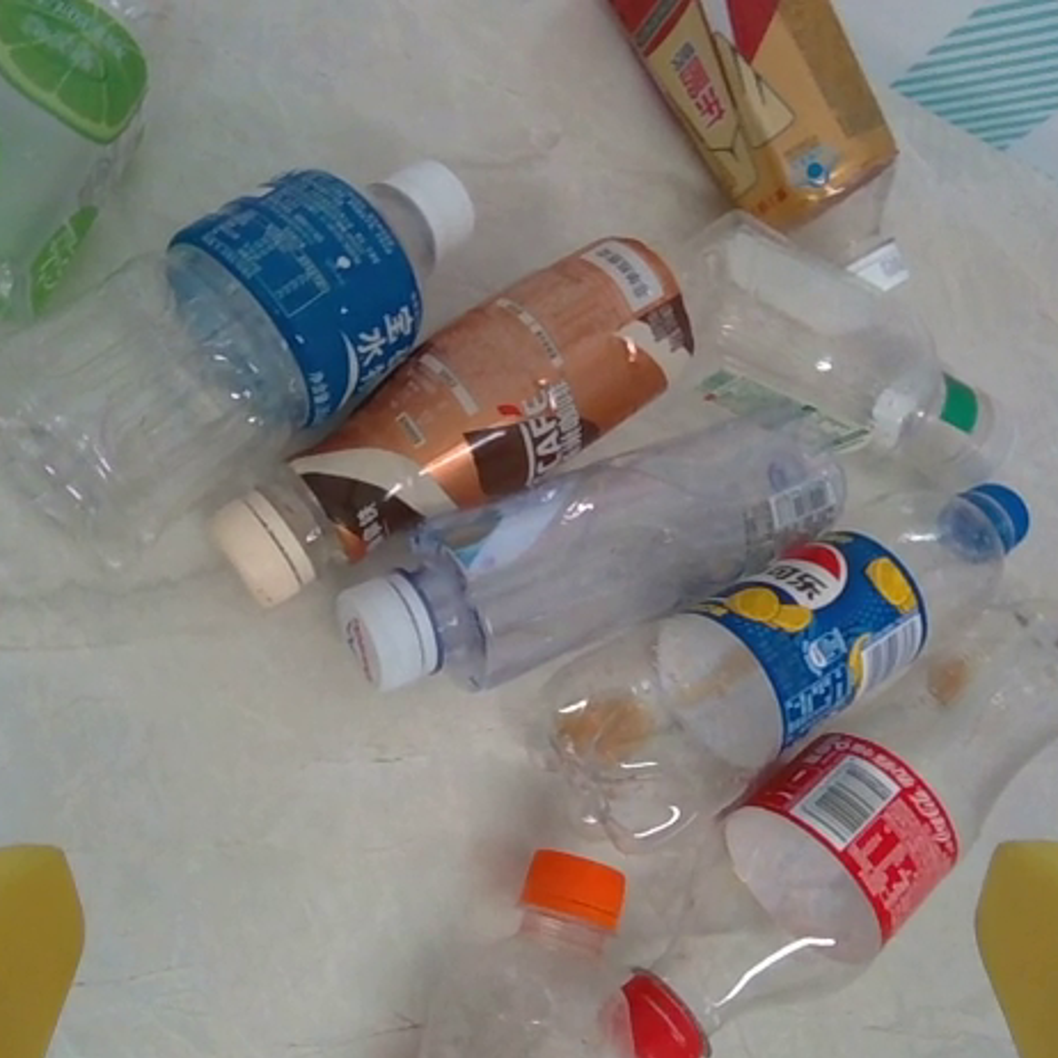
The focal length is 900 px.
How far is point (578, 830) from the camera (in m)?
0.290
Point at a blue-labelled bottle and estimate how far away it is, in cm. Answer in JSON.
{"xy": [667, 715], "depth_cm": 26.7}
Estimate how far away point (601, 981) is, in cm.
25.7
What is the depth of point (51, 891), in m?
0.088
